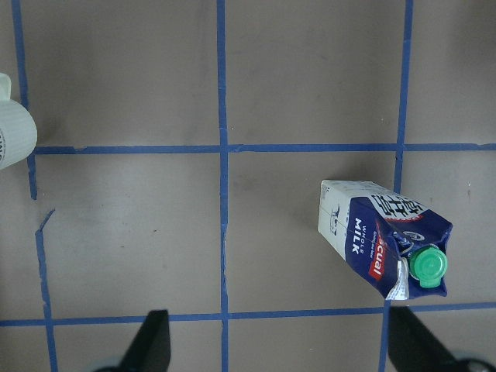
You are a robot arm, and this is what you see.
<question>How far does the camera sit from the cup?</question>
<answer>0.389 m</answer>
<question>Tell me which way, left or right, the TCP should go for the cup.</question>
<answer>left</answer>
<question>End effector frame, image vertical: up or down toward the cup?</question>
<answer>up</answer>
